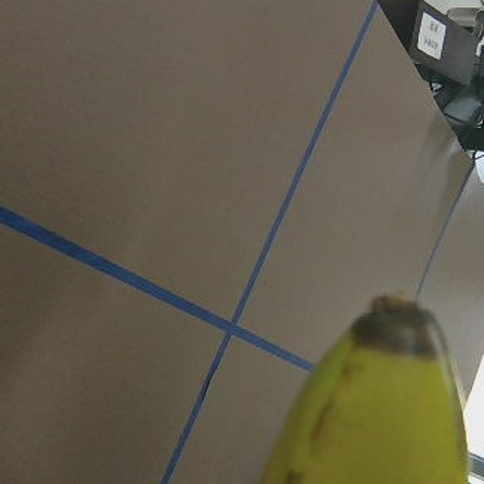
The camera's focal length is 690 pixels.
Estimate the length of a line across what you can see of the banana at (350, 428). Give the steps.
Physical size ≈ 3.4 cm
Edges: (283, 428), (463, 428)
Size in pixels = 463 − 283 = 180 px
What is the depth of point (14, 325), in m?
0.49
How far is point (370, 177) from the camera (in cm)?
85.2
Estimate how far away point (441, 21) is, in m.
1.01
